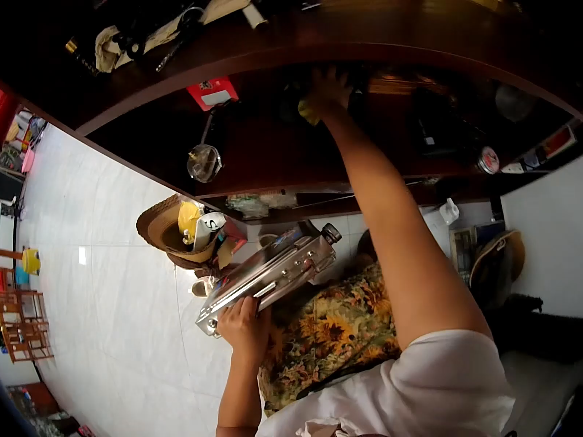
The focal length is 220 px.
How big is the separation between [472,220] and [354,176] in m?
0.836

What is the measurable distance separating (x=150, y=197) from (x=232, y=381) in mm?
1027

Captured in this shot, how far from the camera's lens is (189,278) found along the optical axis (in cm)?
96.1

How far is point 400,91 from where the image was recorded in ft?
1.398

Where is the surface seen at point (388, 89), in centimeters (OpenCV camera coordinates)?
(22.8, -29.9, 42.6)

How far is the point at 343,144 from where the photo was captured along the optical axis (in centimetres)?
35.8

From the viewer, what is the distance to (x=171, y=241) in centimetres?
65.3

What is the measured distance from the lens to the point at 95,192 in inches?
42.03

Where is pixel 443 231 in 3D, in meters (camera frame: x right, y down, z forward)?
(0.627, 0.063, 0.771)

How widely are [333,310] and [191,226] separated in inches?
19.62

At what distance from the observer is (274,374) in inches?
14.36

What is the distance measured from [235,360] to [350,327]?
217 mm

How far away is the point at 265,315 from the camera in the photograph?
34.9 cm

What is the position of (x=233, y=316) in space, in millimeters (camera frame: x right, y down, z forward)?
(-92, 156, 324)

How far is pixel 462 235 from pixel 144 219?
4.054 feet

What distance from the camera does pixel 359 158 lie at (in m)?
0.322

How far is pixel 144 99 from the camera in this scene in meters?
0.154
